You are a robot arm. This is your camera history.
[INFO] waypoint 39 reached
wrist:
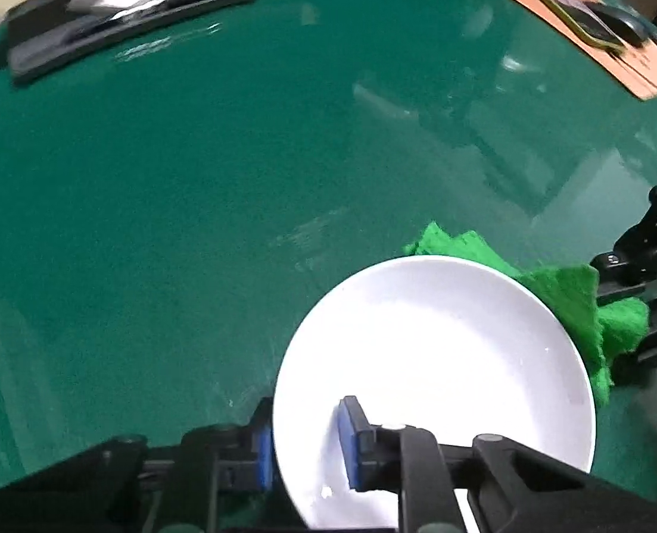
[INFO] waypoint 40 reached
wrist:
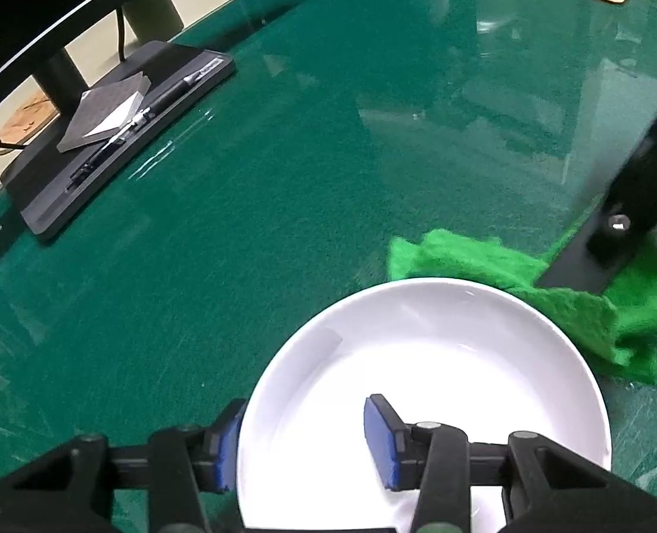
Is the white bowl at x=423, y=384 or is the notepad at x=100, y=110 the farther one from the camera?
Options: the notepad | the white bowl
the notepad
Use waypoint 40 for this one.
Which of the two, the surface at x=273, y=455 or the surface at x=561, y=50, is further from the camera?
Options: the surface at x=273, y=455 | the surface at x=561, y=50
the surface at x=561, y=50
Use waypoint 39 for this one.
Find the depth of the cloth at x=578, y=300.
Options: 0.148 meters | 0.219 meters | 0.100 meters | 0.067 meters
0.148 meters
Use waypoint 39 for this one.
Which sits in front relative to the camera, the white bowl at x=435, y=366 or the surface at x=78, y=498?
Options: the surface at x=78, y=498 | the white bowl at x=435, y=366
the surface at x=78, y=498
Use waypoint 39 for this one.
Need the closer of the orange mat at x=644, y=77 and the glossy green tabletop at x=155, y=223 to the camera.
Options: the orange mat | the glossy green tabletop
the glossy green tabletop
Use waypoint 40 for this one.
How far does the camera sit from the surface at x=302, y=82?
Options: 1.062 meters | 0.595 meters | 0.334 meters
0.334 meters
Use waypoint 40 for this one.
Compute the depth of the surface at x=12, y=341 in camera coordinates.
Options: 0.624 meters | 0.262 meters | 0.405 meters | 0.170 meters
0.262 meters
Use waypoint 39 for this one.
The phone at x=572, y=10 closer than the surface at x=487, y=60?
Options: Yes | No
No
